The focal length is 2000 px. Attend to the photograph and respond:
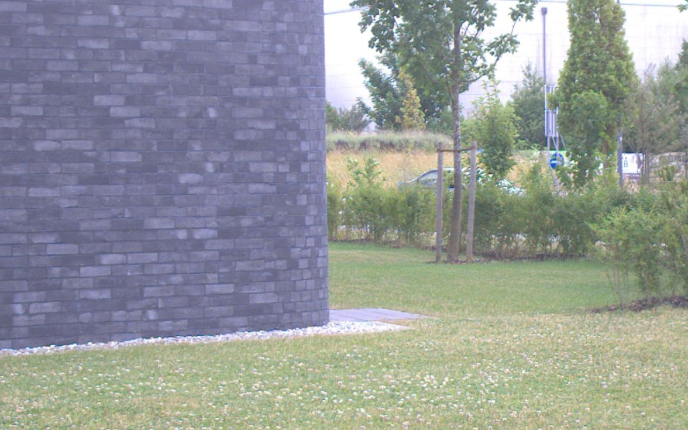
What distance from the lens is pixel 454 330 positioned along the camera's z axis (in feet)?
50.1

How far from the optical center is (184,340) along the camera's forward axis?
1461 cm

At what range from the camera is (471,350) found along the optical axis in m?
13.5

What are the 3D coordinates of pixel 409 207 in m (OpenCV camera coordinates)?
(0.97, -0.10, 29.47)

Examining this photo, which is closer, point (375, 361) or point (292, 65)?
point (375, 361)

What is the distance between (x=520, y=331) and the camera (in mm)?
14972

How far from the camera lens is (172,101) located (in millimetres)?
14524

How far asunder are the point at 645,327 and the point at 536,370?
9.90ft

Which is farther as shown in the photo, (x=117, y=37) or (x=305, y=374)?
(x=117, y=37)

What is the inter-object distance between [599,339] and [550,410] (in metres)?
3.96

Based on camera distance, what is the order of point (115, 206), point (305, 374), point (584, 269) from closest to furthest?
point (305, 374) → point (115, 206) → point (584, 269)

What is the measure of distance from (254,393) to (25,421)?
1.43 m

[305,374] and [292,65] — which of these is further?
[292,65]

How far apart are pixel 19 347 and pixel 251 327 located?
184cm

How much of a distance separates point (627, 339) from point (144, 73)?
3916mm

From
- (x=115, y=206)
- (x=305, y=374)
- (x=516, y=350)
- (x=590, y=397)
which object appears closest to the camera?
(x=590, y=397)

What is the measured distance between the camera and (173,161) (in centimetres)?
1461

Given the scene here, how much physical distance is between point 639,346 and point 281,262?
9.61 feet

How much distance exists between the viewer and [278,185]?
15.0 meters

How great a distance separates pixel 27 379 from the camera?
12132 mm

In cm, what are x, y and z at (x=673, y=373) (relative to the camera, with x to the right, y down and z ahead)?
(194, 93, 1181)

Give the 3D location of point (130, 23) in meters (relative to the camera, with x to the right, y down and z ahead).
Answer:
(-1.53, -1.36, 14.35)

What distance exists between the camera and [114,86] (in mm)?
14288
